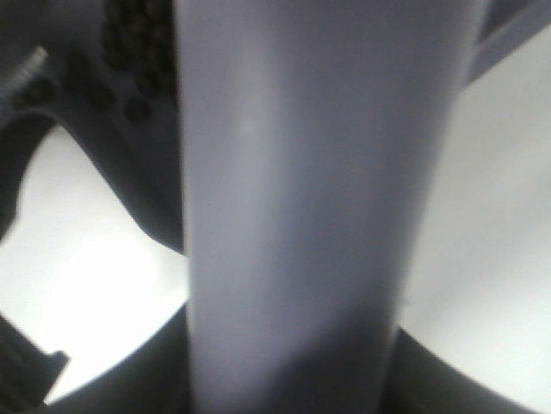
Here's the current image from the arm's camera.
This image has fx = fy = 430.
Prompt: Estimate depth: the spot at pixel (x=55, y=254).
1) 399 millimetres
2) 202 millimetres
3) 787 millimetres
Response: 2) 202 millimetres

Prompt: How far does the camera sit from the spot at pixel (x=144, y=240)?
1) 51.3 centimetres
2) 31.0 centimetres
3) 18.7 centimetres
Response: 3) 18.7 centimetres

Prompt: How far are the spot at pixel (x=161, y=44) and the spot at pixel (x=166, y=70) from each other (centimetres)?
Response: 0.9 centimetres

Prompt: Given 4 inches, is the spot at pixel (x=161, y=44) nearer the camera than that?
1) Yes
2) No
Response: 2) No

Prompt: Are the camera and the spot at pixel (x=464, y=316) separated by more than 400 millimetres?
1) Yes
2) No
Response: 2) No

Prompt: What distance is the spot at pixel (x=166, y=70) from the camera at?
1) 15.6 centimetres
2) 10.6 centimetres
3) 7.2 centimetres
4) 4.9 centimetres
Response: 1) 15.6 centimetres

